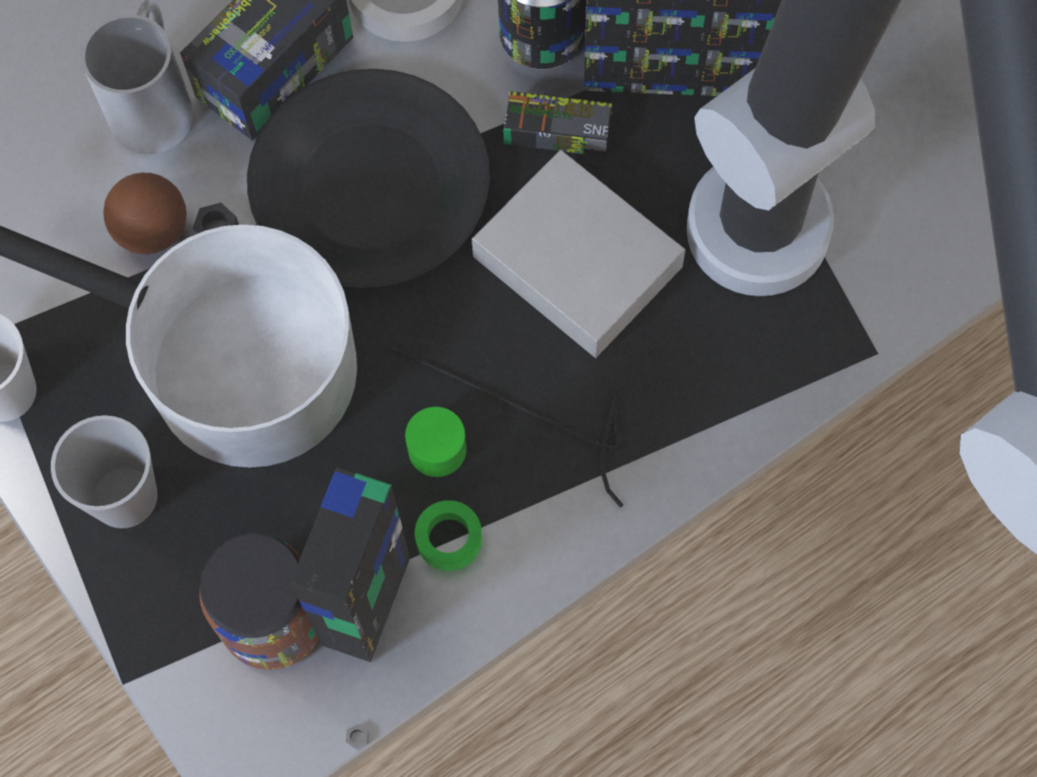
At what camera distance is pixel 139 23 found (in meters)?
1.56

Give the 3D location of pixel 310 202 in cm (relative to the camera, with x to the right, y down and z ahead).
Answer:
(-17.3, -15.5, 160.7)

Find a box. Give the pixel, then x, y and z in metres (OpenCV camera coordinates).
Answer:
(578, 253), at (0.048, -0.109, 1.552)

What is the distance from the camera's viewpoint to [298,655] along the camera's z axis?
57.46 inches

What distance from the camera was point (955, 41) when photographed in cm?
165.7

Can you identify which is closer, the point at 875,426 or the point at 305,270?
the point at 305,270

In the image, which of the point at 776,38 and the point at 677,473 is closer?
the point at 776,38

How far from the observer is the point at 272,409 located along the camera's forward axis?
1.54 meters

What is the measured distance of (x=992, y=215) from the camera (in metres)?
0.95

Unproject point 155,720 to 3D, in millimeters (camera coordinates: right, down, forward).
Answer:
(-275, 252, 1466)

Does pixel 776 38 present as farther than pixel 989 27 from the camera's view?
Yes

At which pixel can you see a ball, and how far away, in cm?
(144,213), 154.1 cm

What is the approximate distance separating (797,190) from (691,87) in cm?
21.5

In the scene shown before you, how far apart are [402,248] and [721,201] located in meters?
0.26

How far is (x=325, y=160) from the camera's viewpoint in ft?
5.32

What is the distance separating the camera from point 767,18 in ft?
4.99

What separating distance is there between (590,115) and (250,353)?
13.52 inches

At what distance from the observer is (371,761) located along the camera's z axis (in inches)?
85.85

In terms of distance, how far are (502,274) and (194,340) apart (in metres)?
0.26
